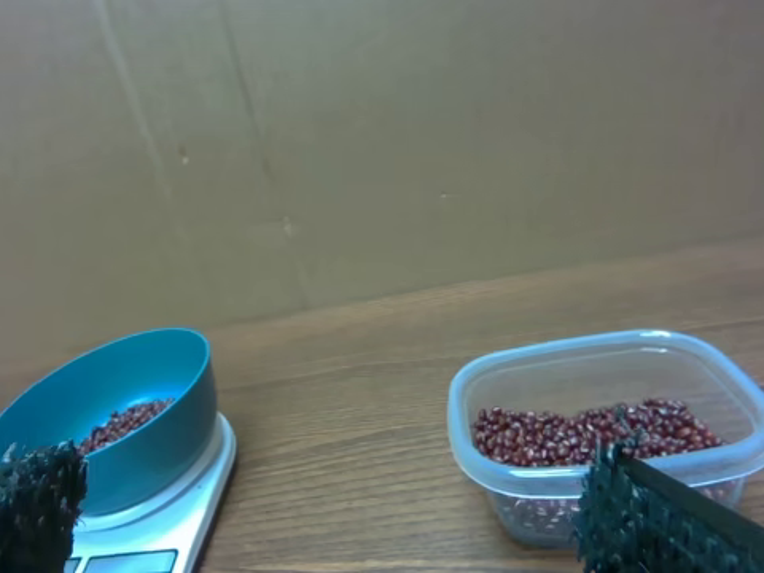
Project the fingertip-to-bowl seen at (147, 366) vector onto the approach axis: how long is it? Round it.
about 12 inches
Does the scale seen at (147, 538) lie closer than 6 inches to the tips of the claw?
no
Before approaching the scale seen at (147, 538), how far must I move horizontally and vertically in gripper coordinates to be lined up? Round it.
left by 5 inches / down by 9 inches
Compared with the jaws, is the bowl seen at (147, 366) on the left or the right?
left
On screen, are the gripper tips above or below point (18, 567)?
above
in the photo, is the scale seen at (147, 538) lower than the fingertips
yes
